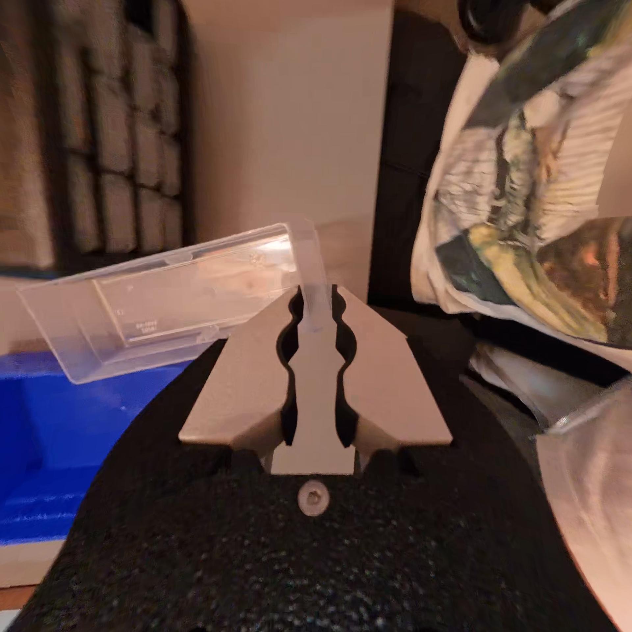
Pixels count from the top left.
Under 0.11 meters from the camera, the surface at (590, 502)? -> No.
